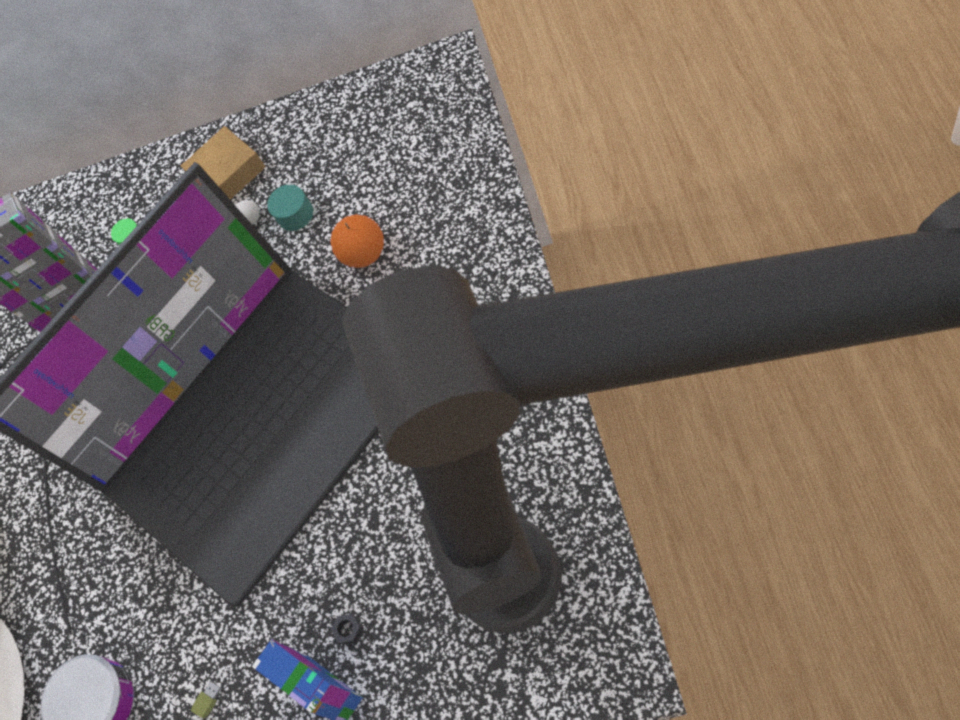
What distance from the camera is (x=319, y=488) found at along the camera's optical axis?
1.08m

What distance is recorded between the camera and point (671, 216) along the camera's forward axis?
1.86 meters

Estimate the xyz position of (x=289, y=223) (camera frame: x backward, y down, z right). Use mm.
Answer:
(-1228, -160, -223)

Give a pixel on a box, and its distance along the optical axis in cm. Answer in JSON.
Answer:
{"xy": [307, 682], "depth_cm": 92.0}

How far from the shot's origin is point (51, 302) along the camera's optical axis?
48.29 inches

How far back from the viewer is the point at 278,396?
3.731ft

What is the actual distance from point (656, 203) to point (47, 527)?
3.840ft

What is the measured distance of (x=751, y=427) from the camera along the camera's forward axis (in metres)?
1.67

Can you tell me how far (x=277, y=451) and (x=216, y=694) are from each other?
24.9cm

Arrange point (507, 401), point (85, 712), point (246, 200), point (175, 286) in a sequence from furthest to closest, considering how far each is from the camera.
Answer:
1. point (246, 200)
2. point (175, 286)
3. point (85, 712)
4. point (507, 401)

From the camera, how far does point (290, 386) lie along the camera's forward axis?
3.736 feet

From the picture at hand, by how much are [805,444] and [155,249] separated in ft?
3.43

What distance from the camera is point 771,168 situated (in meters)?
1.85

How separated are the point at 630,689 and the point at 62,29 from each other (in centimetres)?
98.5

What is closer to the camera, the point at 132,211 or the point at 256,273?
the point at 256,273

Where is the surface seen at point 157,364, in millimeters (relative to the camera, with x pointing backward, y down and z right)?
(-1116, 5, -343)

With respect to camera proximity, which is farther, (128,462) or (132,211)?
(132,211)

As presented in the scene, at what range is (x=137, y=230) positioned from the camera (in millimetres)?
1028
